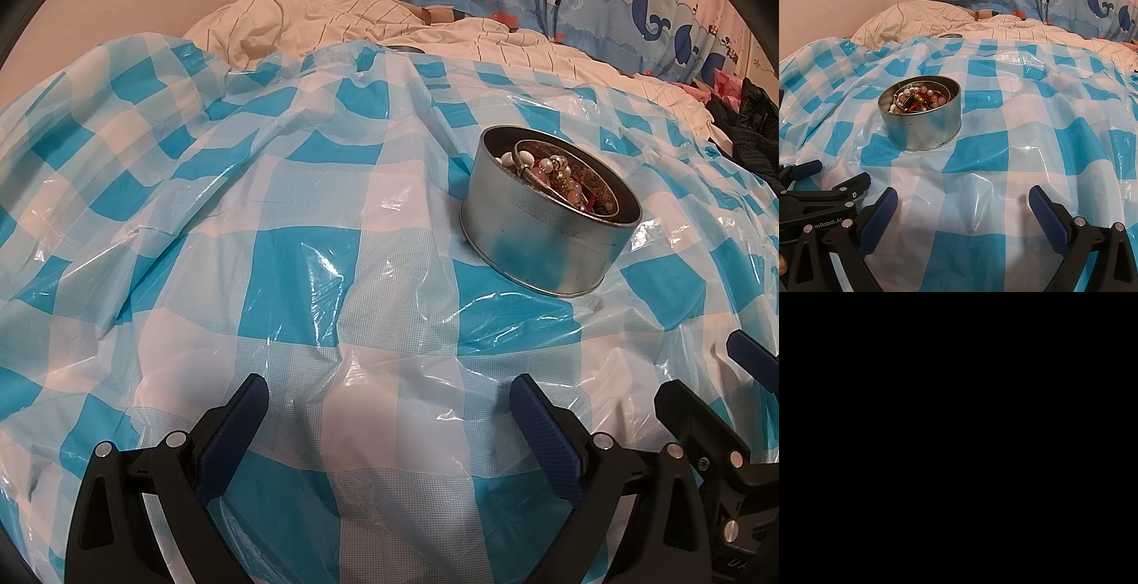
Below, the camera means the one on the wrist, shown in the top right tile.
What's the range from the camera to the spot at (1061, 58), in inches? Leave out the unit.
12.3
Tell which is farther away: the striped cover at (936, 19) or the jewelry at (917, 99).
striped cover
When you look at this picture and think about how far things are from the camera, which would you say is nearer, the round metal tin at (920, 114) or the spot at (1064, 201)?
spot at (1064, 201)
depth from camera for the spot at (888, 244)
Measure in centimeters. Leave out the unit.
10.7
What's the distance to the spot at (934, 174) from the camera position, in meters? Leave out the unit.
0.140
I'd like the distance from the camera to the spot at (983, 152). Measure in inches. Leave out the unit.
5.5
